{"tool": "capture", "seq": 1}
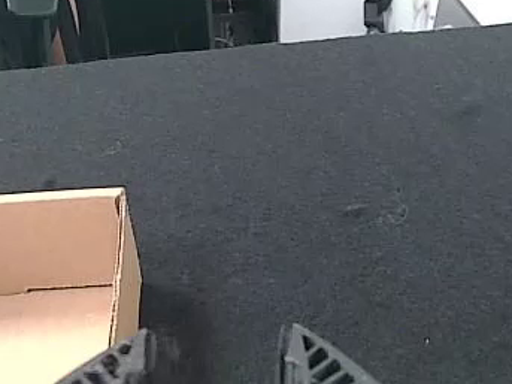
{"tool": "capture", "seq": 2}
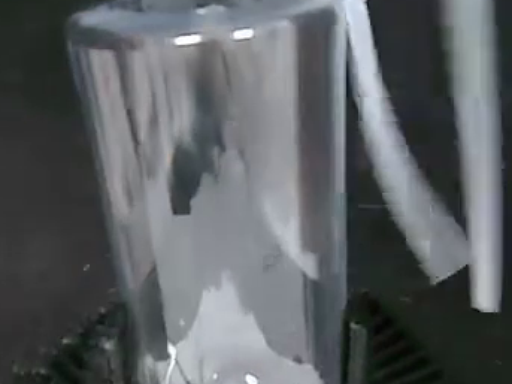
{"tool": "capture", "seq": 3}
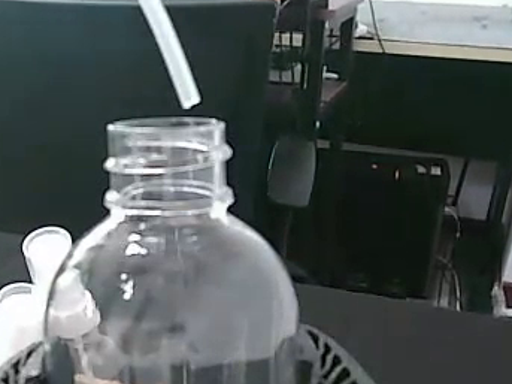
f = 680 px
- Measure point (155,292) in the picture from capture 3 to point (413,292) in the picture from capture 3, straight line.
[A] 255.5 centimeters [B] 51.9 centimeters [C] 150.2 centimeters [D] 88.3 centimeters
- C
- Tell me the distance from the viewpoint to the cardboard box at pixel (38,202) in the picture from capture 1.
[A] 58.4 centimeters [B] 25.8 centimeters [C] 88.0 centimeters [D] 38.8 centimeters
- B
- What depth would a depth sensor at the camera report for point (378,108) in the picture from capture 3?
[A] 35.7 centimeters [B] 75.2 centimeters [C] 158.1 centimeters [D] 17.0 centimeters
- C
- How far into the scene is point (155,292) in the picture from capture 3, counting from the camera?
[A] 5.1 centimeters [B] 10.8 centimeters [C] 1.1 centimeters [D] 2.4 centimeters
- B
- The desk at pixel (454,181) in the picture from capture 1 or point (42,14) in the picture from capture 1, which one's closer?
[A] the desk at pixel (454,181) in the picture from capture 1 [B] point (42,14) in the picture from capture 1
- A
